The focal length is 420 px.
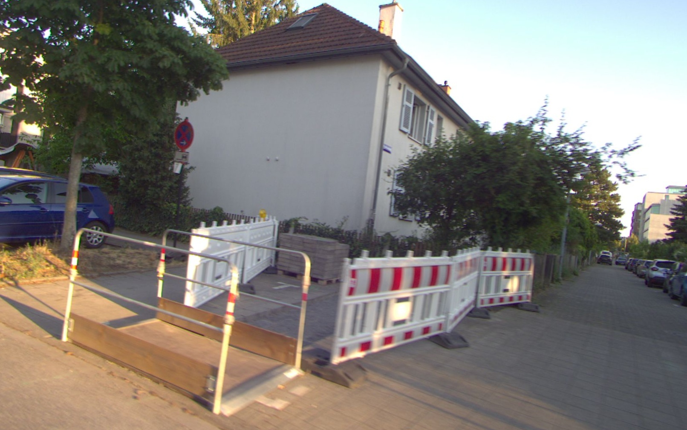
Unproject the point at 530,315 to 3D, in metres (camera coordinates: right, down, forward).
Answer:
(3.61, 1.86, 8.18)

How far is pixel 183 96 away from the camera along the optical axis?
8294 millimetres

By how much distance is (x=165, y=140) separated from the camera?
13.6 metres

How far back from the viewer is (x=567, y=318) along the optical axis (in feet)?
27.3

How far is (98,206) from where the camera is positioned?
380 inches

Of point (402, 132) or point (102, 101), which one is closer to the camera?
point (102, 101)

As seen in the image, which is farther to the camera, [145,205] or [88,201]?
[145,205]

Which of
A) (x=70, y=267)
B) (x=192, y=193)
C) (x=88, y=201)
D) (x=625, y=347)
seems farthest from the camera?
(x=192, y=193)

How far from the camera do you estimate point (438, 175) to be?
346 inches

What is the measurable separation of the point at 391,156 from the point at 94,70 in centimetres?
811

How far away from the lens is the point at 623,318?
951 centimetres

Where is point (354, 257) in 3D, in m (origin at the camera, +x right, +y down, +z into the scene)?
(0.27, 0.96, 10.08)

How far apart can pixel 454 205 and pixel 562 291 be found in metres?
7.84

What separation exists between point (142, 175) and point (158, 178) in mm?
633

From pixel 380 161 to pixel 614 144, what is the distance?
18.2 feet

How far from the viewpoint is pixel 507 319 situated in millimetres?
7454

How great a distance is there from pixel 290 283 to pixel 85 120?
188 inches

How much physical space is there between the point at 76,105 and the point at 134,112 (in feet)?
3.38

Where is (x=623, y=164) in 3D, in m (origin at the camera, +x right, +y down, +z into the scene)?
(5.65, -0.98, 8.61)

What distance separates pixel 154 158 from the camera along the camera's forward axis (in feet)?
45.1

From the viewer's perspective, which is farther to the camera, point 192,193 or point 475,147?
point 192,193

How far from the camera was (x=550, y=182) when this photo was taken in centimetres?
825

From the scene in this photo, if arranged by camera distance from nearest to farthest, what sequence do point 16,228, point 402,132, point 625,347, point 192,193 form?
point 625,347 < point 16,228 < point 402,132 < point 192,193
